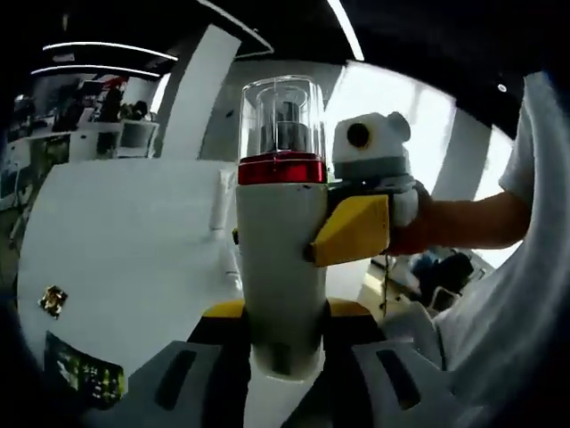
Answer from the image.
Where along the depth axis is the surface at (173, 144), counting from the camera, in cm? Depth: 229.4 centimeters.
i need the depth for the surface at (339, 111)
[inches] 91.0 inches.
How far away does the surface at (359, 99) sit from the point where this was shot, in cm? Close to 216.0 centimeters.
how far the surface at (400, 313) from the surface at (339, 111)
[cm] Around 268.0 centimeters.
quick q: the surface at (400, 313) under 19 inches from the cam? Yes.
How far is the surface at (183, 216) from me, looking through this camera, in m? Somewhere near 0.493 meters.
